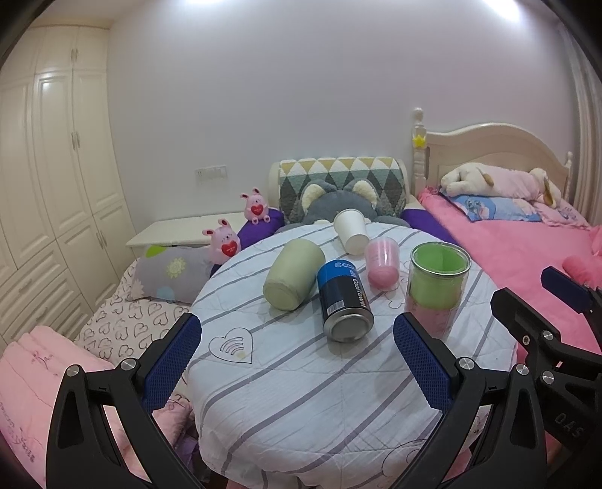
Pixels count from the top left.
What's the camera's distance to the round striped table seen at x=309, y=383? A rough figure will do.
23 cm
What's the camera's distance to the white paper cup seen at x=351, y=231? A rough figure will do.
45 cm
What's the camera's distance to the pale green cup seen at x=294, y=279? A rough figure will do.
33 cm
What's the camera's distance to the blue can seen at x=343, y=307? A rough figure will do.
26 cm
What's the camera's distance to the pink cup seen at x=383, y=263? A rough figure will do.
34 cm
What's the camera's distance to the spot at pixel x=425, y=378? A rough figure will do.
7 cm
